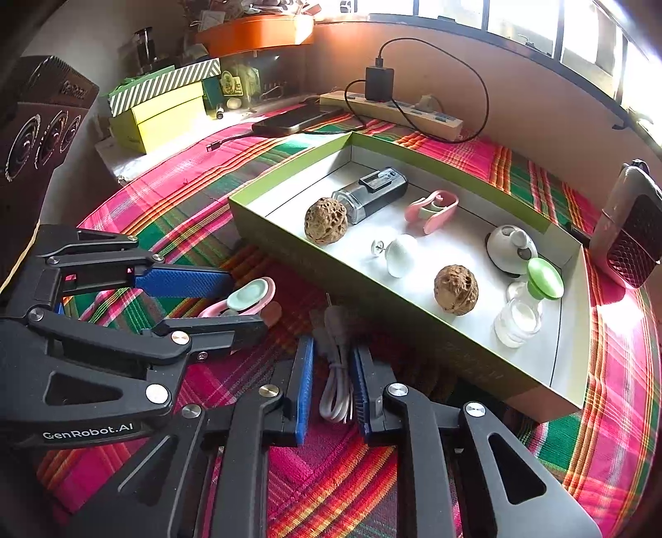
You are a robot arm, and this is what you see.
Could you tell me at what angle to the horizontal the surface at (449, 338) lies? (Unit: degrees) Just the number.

88

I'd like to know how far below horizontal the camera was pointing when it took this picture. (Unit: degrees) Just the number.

51

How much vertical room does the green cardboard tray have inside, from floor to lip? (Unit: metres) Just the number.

0.034

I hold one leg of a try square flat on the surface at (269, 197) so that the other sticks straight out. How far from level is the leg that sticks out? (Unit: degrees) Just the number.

1

